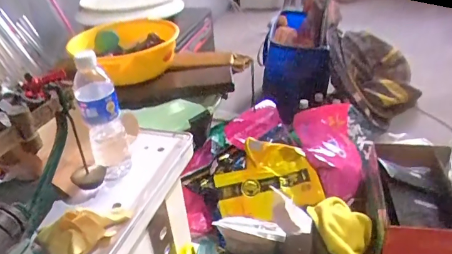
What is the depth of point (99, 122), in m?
0.621
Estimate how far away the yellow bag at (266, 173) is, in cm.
109.1
